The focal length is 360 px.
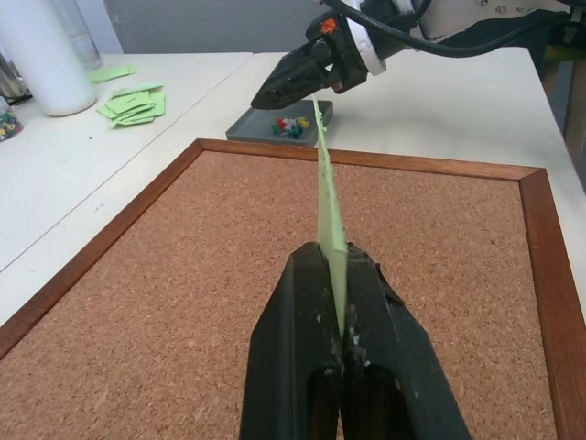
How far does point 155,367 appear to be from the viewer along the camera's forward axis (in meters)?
0.178

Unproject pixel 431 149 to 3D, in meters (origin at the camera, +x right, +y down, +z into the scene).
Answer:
(0.124, -0.065, 0.320)

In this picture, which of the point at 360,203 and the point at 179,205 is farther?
the point at 179,205

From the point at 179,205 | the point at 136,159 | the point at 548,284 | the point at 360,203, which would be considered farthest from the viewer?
the point at 136,159

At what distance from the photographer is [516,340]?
0.165 meters

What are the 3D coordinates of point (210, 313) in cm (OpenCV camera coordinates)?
(-4.5, 5.0, 19.8)

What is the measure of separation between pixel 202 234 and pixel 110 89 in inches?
17.22

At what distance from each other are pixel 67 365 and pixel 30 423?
0.028 m

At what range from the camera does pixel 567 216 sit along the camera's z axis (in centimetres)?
23.6

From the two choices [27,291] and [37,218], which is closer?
[27,291]

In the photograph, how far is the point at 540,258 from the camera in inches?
7.83

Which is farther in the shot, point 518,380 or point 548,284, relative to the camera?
point 548,284

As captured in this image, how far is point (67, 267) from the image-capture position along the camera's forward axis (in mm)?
239

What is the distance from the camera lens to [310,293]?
0.069 metres

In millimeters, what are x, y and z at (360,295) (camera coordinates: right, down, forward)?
(13, 14, 68)

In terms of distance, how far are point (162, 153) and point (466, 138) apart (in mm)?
300

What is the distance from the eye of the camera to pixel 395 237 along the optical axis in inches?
8.85

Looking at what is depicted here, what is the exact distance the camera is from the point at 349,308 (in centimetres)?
6.5

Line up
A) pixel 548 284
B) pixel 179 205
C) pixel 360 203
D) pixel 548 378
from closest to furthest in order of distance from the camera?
1. pixel 548 378
2. pixel 548 284
3. pixel 360 203
4. pixel 179 205

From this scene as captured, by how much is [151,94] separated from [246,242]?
37.6 cm

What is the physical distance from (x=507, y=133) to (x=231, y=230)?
268 millimetres

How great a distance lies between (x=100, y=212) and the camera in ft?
1.015

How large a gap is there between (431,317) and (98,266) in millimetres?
208
